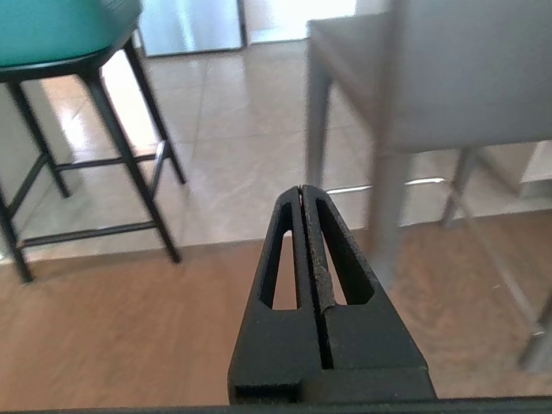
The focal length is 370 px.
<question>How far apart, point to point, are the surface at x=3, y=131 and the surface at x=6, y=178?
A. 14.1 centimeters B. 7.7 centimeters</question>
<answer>A</answer>
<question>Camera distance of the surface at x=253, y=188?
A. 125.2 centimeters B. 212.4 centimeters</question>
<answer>A</answer>
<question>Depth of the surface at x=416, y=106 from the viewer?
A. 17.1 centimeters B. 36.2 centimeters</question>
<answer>B</answer>
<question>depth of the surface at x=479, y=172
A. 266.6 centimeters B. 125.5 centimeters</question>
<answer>B</answer>
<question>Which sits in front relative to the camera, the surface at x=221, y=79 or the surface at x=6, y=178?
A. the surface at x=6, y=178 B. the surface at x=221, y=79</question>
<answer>A</answer>
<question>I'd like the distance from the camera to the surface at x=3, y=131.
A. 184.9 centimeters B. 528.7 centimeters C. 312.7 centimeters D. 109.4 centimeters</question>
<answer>D</answer>
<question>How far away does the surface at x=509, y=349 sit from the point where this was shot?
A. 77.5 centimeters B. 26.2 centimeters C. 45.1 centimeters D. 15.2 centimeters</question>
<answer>A</answer>
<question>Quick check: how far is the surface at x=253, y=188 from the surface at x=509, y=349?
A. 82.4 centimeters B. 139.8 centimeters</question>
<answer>A</answer>
